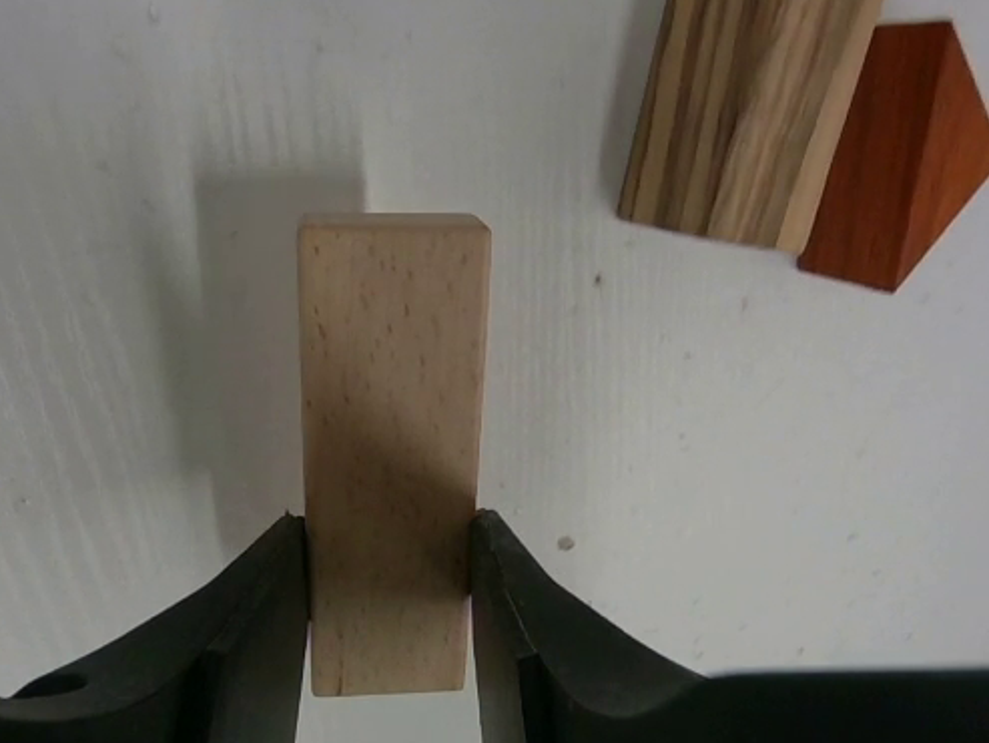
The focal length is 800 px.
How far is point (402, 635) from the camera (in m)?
0.144
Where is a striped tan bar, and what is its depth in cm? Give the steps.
Position in the image: (751, 83)
Edge pixels: (652, 55), (851, 103)
Size in the image = sqrt((851 - 652)^2 + (103 - 55)^2) = 205 px
True size: about 4.1 cm
Distance from the camera = focal length * true size / size in the image = 800 * 4.1 / 205 = 16.0 cm
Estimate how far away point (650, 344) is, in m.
0.198
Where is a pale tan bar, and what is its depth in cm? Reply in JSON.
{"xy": [392, 426], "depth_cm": 12.9}
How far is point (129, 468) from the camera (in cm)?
15.5
